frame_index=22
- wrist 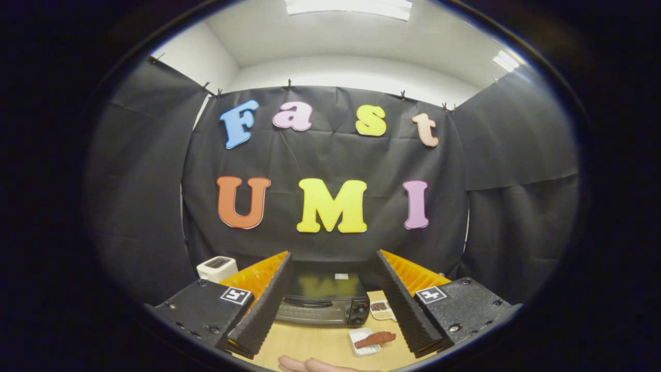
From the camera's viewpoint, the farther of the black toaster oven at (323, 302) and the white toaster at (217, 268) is the white toaster.
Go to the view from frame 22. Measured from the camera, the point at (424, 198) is 84.1 cm away.
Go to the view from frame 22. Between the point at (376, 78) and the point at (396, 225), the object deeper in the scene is the point at (376, 78).
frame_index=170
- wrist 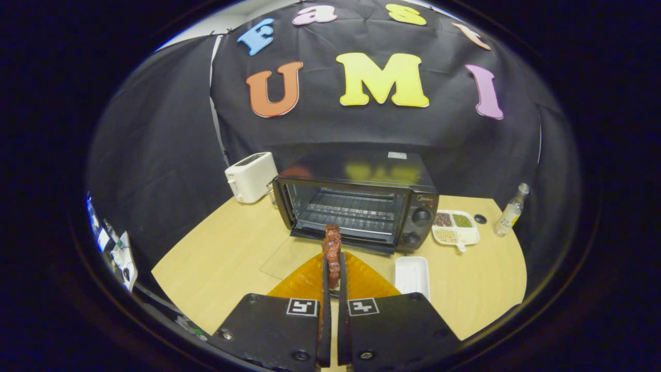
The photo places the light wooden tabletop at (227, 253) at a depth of 37.0 cm.
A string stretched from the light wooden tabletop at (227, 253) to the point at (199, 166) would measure 66.1 cm.
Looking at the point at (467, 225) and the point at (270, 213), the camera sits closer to the point at (467, 225).
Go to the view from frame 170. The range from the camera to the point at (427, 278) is 22.8 cm.
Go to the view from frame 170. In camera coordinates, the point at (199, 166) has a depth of 69.0 cm.
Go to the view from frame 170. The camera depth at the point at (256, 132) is 73.4 cm.
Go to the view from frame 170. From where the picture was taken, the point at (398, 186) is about 27.4 cm away.
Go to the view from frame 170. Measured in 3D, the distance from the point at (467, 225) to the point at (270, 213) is 64.9 cm.
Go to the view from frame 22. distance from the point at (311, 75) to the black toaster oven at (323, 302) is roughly 155.7 cm
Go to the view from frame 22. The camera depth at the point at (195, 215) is 70.6 cm.
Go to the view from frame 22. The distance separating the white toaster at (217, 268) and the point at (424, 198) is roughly 113.0 cm.
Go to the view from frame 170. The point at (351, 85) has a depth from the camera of 53.2 cm.
